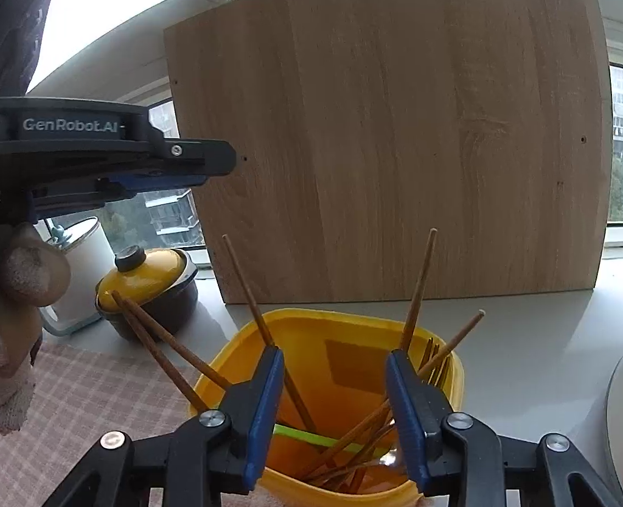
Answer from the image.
How far is the point at (x=567, y=252) from me, looking through this camera (millimetres)? Just the number.
344
Has the point at (x=371, y=184) got more than 600 millimeters of space between it and the camera? Answer yes or no.
No.
Measure the yellow container at (x=343, y=505) to the point at (x=379, y=126), straight line. I need it in millimetres. Just the number.
344
What's the depth of the yellow container at (x=343, y=505) in this frame (millimetres)? Just the number.
111
Length of the straight line joining the point at (x=542, y=202) and the point at (x=166, y=25) (millimetres)? Just the number.
546
Give me the range from the camera to the point at (x=554, y=274). I need it in millimetres. Just the number.
361
Depth reading at the point at (x=542, y=202) (millimetres)? Just the number.
330
What's the depth of the point at (x=379, y=126) in this frame (millimetres)? Just the number.
346
